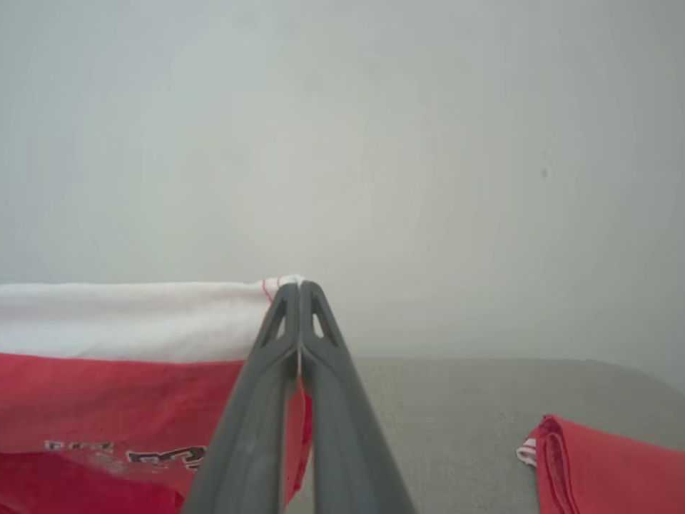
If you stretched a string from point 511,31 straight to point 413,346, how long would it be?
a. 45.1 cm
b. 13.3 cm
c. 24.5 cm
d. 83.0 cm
a
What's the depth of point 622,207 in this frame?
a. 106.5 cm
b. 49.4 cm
b
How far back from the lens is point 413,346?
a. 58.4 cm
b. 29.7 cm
a
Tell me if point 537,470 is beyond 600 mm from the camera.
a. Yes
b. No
b
